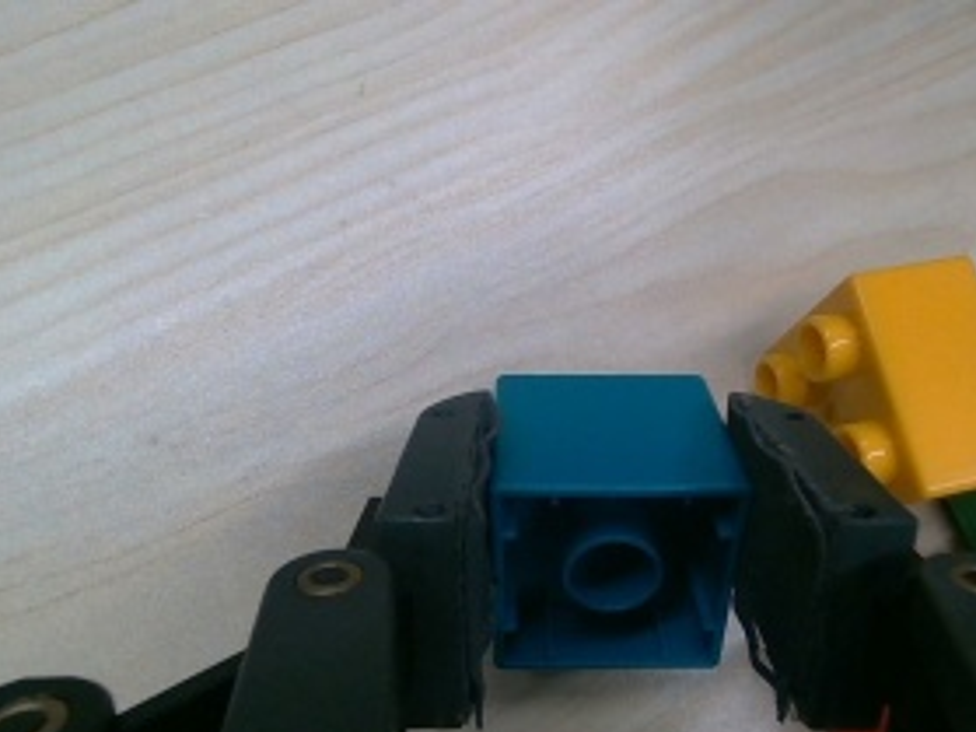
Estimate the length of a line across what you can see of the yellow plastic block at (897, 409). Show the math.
Physical size ~ 3.1 cm
Opposite edges: (847, 278), (932, 500)
Apparent size = sqrt((932 - 847)**2 + (500 - 278)**2) = 238 px
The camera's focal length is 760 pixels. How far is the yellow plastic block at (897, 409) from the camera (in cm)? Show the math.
Depth = focal length * physical size / apparent size = 760 * 3.1 / 238 = 9.9 cm
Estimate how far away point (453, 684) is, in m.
0.077
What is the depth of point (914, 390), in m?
0.099
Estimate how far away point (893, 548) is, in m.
0.070
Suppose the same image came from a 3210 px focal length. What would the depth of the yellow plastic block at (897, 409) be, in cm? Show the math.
Depth = focal length * physical size / apparent size = 3210 * 3.1 / 238 = 41.8 cm
